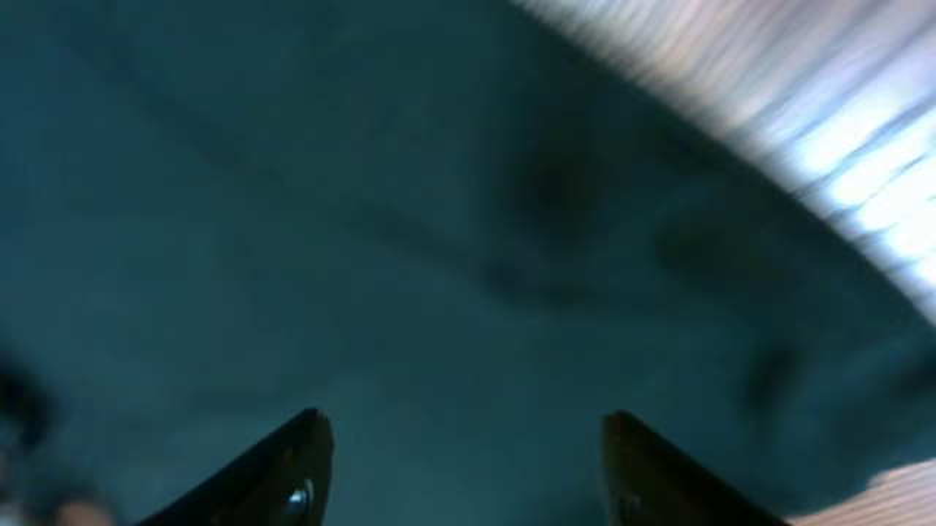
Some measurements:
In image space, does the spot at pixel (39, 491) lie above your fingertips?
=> No.
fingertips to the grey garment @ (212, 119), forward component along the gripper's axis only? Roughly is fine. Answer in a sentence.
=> Along the tool axis, the grey garment @ (212, 119) sits beyond the tool tip by 0.08 meters.
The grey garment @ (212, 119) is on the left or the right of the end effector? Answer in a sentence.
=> Relative to the gripper, the grey garment @ (212, 119) is on the left.
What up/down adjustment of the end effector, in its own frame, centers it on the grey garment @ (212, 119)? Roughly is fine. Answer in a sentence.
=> In the gripper frame, the vertical correction needed to align with the grey garment @ (212, 119) is 0.05 meters up.
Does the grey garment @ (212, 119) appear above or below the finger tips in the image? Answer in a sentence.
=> The grey garment @ (212, 119) appears above the finger tips in the image.
